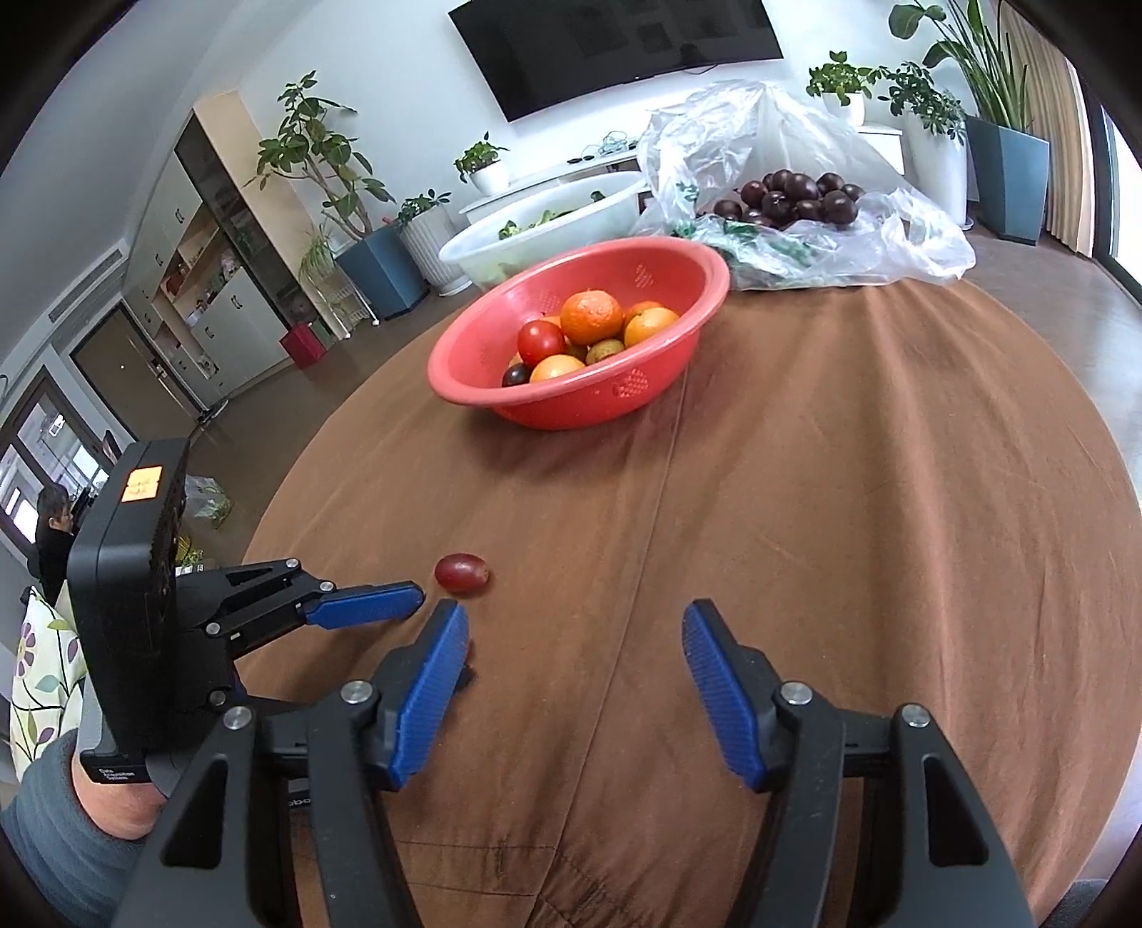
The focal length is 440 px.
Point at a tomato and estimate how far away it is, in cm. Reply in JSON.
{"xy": [541, 340], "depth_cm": 25.7}
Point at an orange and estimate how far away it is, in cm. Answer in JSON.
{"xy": [592, 314], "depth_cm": 24.7}
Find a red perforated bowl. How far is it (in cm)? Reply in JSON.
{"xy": [684, 275], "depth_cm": 25.5}
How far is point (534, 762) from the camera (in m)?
0.142
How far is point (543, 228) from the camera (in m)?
0.306
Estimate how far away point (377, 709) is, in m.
0.070
